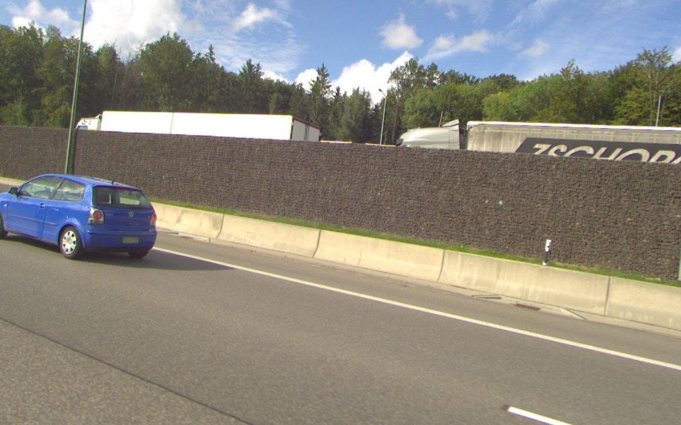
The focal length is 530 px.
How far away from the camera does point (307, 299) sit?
27.3 ft

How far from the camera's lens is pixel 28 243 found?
9712mm

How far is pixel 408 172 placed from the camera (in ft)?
56.5

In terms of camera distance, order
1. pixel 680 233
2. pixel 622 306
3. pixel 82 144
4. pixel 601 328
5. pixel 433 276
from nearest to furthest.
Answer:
pixel 601 328 → pixel 622 306 → pixel 433 276 → pixel 680 233 → pixel 82 144

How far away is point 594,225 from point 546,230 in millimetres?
1234

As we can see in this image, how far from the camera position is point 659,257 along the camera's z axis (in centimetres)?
1387

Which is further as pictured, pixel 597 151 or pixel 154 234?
pixel 597 151

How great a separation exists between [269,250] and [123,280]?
7.03 m

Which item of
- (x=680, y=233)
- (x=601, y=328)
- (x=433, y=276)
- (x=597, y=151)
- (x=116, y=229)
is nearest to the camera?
(x=116, y=229)

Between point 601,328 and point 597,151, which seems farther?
point 597,151

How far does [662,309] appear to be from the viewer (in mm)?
10537

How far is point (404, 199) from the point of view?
56.8 ft

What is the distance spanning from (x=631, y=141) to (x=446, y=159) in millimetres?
6037

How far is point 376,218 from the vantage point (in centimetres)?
1778

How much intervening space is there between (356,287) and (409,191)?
7.40 metres

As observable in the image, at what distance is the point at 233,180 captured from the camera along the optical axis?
2087 centimetres

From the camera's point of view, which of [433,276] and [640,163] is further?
[640,163]

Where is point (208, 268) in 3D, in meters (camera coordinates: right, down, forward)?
(-2.61, 1.06, 10.25)

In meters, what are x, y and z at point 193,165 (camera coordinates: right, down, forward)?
(-6.24, -1.90, 21.96)

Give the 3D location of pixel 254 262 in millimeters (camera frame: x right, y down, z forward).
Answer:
(-2027, 1121, 12215)

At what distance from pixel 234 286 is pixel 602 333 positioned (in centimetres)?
626

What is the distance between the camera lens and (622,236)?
14.2m

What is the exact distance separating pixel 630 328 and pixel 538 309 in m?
1.66
